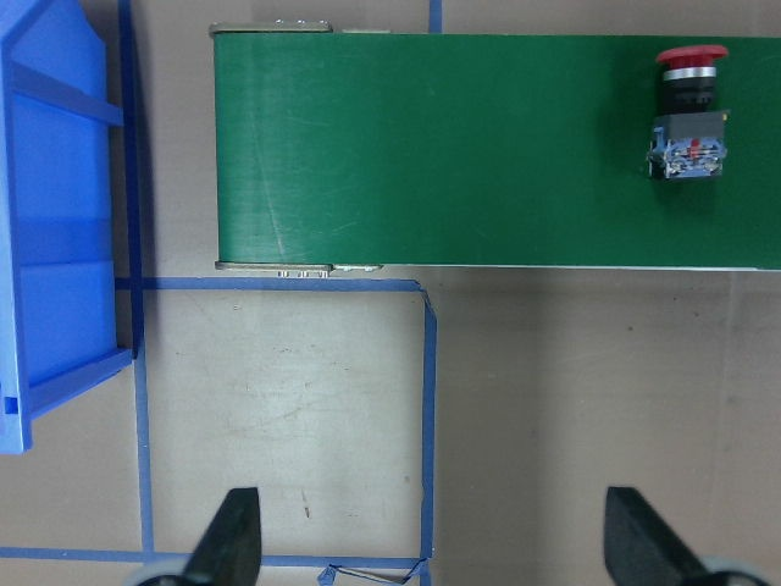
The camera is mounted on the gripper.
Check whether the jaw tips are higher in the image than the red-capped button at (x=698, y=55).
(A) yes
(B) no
B

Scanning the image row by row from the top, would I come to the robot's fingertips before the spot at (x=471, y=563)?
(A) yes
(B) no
A

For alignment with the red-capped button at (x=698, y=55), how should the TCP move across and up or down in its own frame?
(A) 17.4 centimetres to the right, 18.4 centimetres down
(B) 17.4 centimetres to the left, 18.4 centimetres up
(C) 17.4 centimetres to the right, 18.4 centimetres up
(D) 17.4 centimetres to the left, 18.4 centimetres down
C

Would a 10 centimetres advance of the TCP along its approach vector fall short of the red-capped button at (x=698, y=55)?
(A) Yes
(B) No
A

